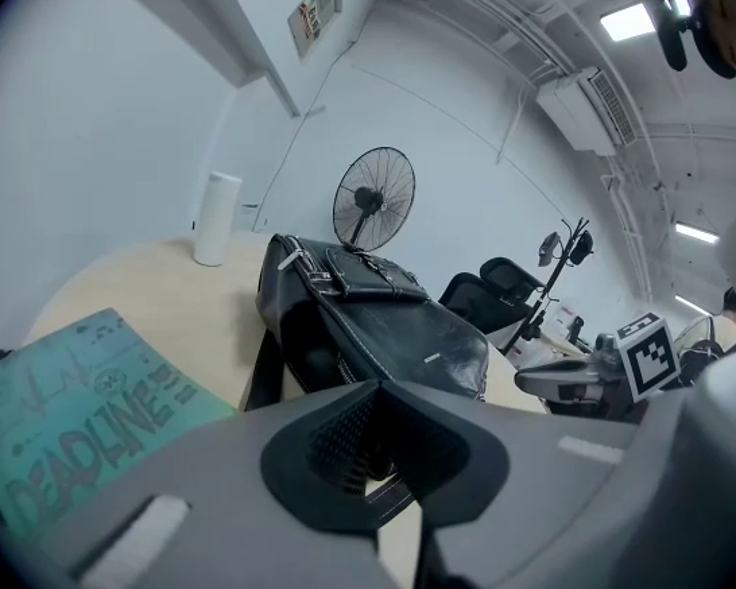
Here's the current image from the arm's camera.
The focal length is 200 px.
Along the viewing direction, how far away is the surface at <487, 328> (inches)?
~41.1 inches.
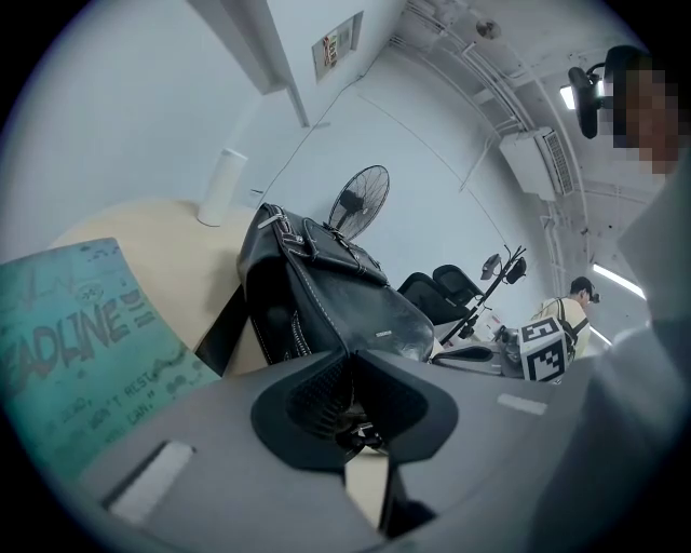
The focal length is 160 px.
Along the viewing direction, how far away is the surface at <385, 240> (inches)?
~67.7 inches.
